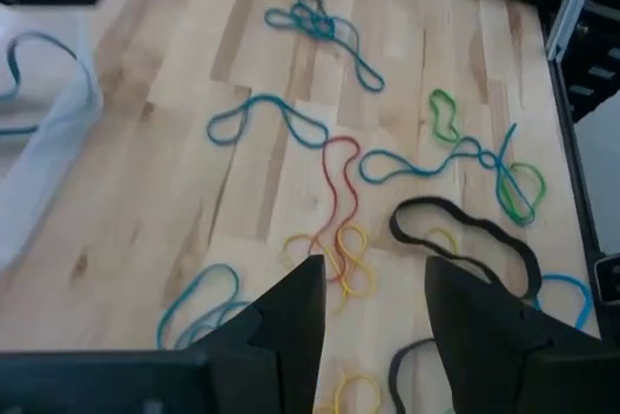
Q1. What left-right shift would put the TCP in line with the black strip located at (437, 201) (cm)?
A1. 8.0 centimeters to the right.

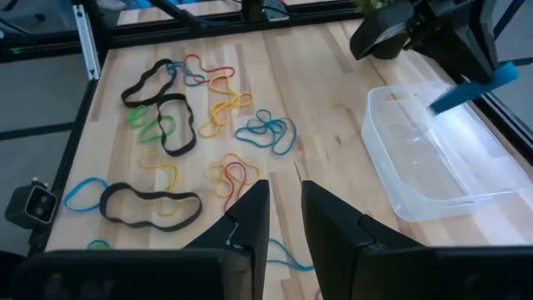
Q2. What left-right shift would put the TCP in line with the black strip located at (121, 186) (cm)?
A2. 23.0 centimeters to the left.

